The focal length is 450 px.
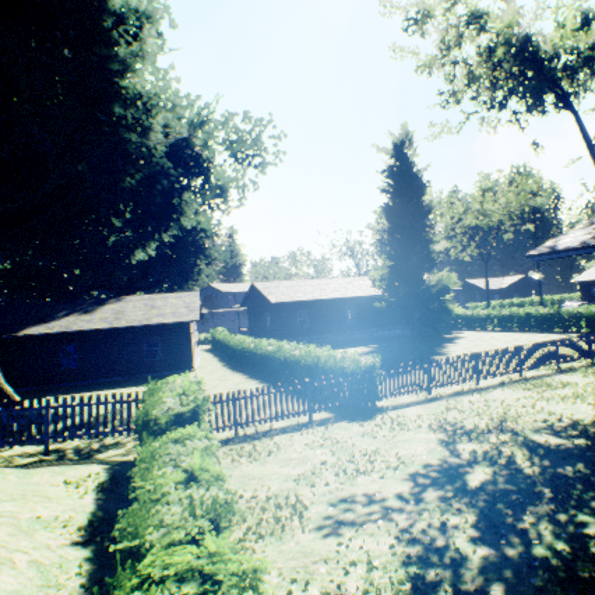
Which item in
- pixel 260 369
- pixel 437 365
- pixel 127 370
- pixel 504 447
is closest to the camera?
pixel 504 447

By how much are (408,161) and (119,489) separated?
3904 cm

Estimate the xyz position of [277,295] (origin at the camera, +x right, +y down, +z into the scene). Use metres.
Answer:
(-1.65, -0.14, 42.15)

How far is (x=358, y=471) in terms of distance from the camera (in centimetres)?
998

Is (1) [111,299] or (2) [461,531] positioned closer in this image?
(2) [461,531]

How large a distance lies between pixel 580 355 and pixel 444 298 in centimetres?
2296

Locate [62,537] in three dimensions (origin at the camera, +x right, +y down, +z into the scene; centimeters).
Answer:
(-370, 385, 768)

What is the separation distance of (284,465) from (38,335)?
84.5 ft

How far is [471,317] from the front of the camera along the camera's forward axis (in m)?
45.6

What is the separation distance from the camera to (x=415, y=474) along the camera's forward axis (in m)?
9.54

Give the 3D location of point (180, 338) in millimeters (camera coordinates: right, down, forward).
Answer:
(-7926, 2930, 32624)

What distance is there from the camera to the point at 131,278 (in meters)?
51.7

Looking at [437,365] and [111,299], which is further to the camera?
[111,299]

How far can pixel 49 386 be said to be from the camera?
102ft

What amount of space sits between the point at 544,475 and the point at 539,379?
34.7ft

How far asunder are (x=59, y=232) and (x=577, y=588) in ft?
91.9

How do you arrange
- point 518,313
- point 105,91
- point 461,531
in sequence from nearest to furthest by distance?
point 461,531, point 105,91, point 518,313

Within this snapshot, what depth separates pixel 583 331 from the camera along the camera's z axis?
33485mm

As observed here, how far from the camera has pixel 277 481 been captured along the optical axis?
10.2 meters

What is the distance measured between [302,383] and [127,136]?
45.0 ft

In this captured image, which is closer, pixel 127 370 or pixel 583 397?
pixel 583 397

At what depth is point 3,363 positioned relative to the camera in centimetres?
3083

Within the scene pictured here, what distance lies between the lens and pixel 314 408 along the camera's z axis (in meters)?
15.4
